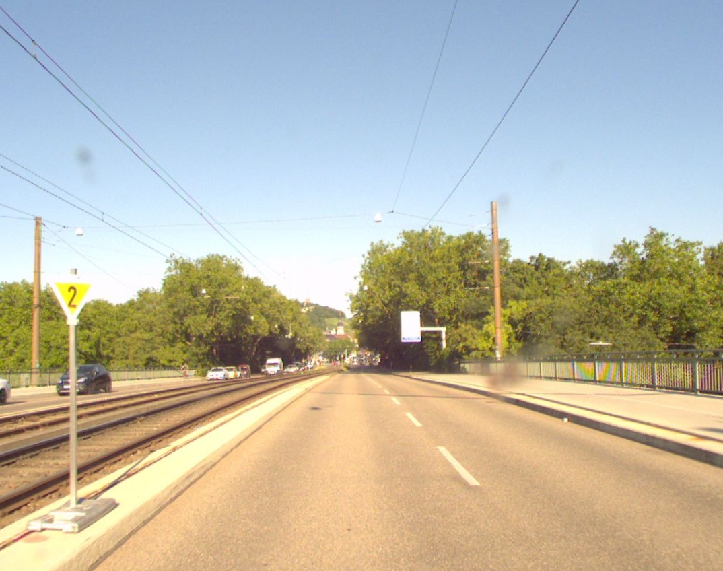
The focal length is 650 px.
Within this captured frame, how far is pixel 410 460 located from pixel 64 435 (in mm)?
5775

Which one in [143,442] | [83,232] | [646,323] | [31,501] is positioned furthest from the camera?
[646,323]

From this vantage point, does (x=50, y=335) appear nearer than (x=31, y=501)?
No

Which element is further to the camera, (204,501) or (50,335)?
(50,335)

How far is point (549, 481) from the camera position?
23.5 ft

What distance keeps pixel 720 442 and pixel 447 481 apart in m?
4.18

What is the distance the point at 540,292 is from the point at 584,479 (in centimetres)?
5501

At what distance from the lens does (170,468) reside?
7.30 metres

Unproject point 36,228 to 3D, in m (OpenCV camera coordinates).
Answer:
(-21.85, -3.68, 43.54)

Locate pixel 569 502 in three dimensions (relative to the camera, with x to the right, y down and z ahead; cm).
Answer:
(196, 205, 611)

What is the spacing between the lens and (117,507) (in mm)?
5378

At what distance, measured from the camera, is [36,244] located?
43.5 m

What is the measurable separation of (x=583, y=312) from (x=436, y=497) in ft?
148

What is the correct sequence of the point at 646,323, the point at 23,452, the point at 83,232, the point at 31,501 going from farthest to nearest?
the point at 646,323, the point at 83,232, the point at 23,452, the point at 31,501

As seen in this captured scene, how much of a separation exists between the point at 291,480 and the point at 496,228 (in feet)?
124

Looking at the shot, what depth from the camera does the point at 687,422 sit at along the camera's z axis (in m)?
11.1

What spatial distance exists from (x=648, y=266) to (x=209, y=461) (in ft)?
180

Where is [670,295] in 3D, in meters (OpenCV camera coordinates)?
(22.86, 0.84, 49.30)

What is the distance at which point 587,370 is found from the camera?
25.9m

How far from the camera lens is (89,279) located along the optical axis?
5185 mm

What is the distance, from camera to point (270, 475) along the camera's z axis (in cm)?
761

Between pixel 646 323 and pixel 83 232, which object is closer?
pixel 83 232

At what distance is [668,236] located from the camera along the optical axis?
54.6 meters
